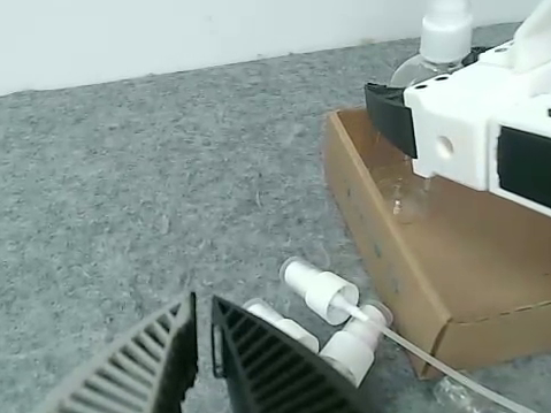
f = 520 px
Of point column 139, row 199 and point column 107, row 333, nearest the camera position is point column 107, row 333.
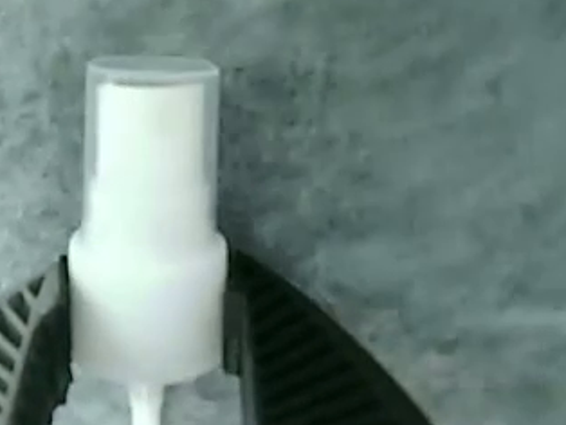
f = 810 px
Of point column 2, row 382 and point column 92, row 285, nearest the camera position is point column 2, row 382.
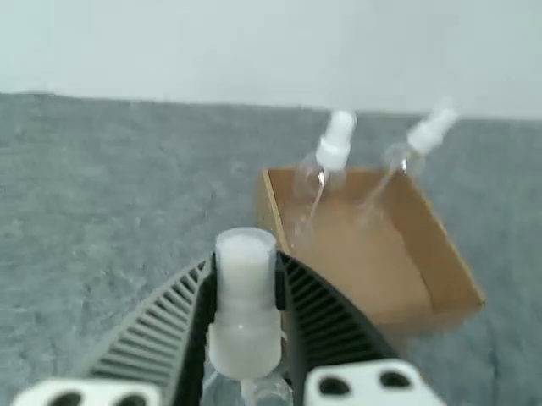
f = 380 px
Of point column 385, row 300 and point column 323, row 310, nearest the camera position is point column 323, row 310.
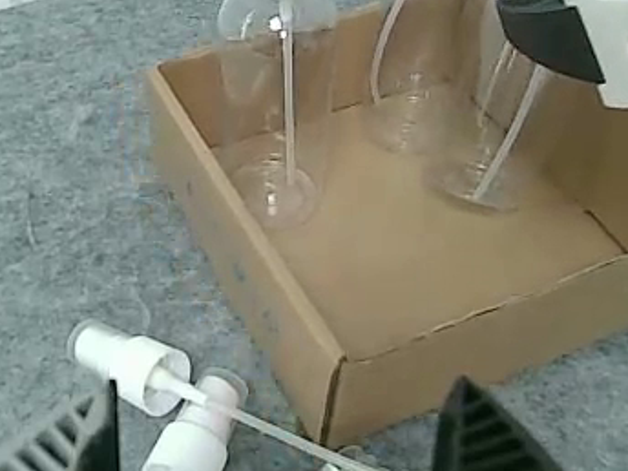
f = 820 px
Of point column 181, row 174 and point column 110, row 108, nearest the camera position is point column 181, row 174.
